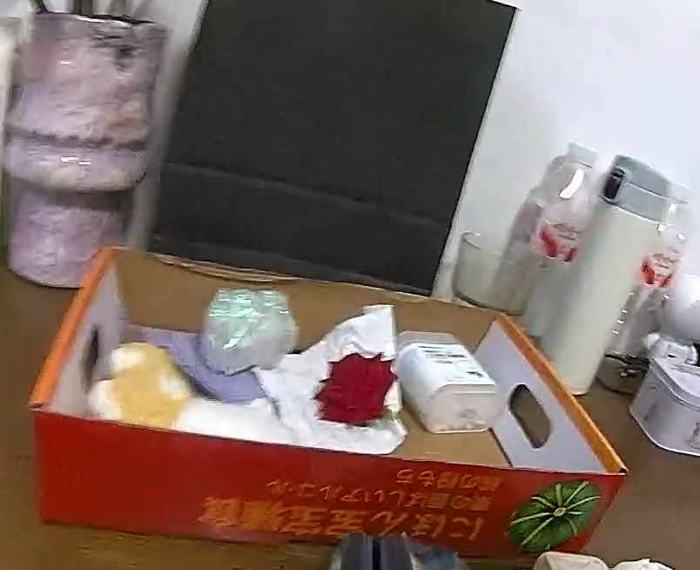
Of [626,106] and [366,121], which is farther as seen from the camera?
[626,106]

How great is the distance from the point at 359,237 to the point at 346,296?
2.81 inches

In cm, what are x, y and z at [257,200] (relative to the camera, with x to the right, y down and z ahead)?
(-7.8, -7.2, 54.7)

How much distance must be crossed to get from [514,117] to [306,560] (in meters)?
0.497

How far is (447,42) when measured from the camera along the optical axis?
51.2 centimetres

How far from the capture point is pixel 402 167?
21.40 inches

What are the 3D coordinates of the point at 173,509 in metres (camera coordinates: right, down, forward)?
(-0.089, 0.109, 0.302)

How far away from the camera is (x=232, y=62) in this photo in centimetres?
50.4

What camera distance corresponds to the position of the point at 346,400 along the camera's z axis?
0.445 metres

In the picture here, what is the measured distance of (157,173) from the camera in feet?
1.951

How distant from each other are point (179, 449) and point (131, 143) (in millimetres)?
331

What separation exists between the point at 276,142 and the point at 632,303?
1.439 feet

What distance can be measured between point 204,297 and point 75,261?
0.473ft

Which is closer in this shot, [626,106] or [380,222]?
[380,222]

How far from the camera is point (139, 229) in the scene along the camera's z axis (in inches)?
24.36

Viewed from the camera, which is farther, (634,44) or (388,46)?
(634,44)

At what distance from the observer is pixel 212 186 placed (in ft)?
1.761

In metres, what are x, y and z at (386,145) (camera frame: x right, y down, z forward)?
(0.029, -0.118, 0.538)

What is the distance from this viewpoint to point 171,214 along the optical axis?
1.769 feet

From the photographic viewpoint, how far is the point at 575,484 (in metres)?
0.338

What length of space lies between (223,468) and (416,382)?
21.4 centimetres

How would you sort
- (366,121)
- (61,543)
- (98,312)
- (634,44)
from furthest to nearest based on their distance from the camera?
1. (634,44)
2. (366,121)
3. (98,312)
4. (61,543)

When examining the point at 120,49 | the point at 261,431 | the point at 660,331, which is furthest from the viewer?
the point at 660,331
